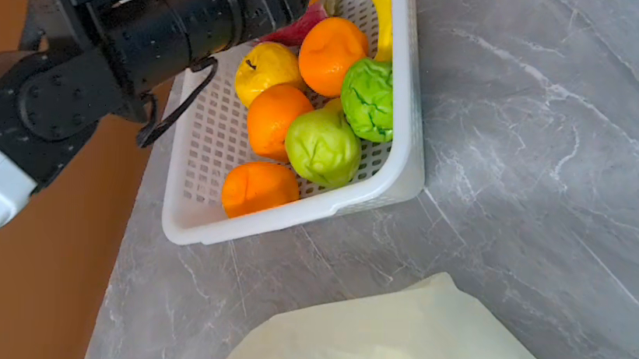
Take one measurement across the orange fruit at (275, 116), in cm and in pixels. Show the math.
Actual size ≈ 7.4 cm
Opposite edges: (257, 154), (292, 85)
Apparent size = √((292 − 257)² + (154 − 85)²) = 77 px
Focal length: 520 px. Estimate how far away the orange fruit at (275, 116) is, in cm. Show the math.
Distance = focal length × actual size / apparent size = 520 × 7.4 / 77 = 50.0 cm
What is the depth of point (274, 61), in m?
0.55
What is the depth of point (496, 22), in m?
0.48
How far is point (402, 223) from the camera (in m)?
0.46
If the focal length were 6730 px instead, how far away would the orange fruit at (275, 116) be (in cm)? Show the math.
Distance = focal length × actual size / apparent size = 6730 × 7.4 / 77 = 646.8 cm
